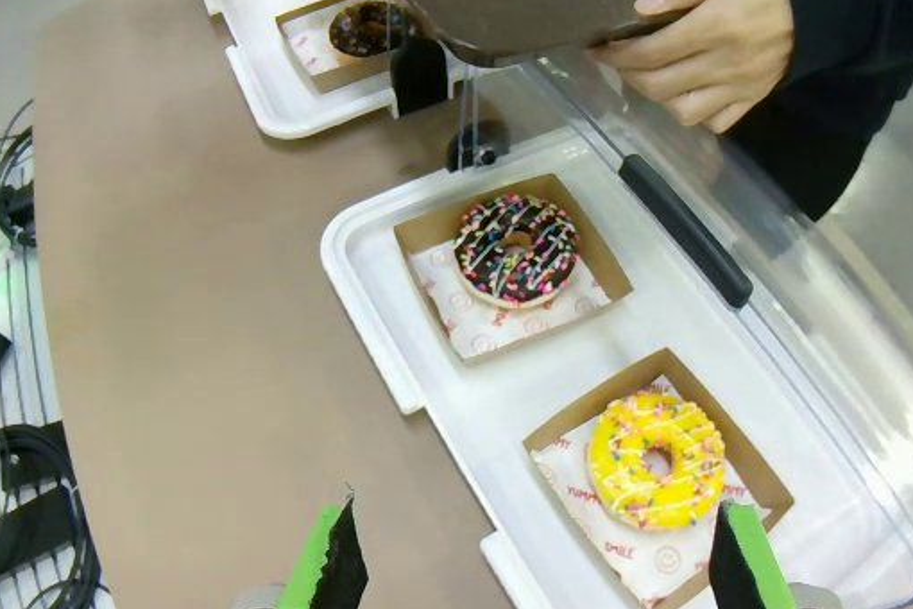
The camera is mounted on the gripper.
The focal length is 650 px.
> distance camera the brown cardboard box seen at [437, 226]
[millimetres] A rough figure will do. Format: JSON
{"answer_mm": 499}
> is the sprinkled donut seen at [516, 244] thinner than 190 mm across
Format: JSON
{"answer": true}
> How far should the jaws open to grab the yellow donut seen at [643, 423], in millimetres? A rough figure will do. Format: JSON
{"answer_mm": 90}
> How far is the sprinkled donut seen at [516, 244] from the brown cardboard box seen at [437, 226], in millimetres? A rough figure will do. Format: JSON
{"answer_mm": 67}
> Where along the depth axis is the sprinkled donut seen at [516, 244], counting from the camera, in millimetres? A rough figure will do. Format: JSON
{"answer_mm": 480}
